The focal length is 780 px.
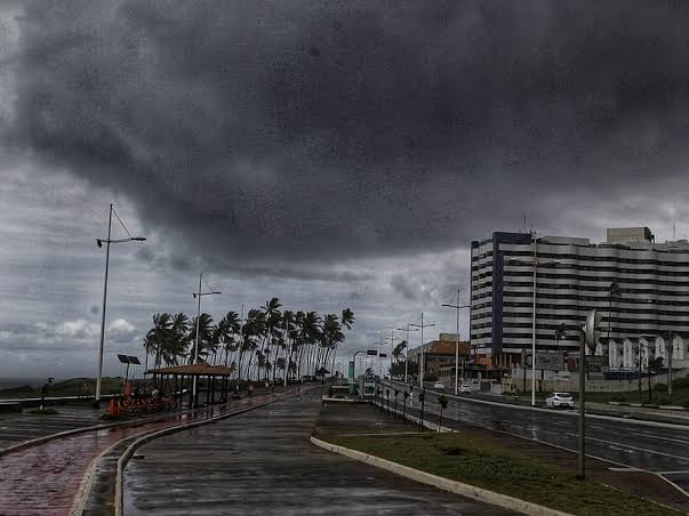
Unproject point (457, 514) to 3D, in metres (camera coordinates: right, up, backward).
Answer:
(1.96, -4.44, -13.49)

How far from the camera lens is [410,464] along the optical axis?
777 inches

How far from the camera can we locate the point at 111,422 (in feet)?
113

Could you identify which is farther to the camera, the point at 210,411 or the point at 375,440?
the point at 210,411

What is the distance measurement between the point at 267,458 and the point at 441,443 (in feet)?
19.4

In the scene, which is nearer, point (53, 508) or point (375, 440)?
point (53, 508)

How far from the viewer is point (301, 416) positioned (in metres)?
46.5

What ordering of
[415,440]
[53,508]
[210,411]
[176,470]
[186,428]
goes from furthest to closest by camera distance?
[210,411]
[186,428]
[415,440]
[176,470]
[53,508]

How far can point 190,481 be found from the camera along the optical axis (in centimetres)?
1708

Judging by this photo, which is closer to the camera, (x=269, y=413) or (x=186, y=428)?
(x=186, y=428)

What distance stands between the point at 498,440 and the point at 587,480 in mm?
12664

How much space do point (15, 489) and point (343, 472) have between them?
777 cm

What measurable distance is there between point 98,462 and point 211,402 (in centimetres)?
4107

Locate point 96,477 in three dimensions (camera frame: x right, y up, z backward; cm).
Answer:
(-517, -459, -1639)

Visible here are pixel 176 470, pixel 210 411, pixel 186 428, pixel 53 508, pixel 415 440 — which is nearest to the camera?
pixel 53 508

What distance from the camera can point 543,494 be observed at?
14.8 metres

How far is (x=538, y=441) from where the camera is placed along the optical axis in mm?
30401

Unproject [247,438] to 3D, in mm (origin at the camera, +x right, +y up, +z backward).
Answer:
(-3650, -6817, -29452)

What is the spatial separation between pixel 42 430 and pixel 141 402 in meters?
13.5

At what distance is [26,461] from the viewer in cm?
1953

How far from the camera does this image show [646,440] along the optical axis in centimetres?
3254

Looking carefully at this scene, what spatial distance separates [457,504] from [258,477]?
5253 mm

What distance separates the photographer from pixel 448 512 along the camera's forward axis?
44.9ft
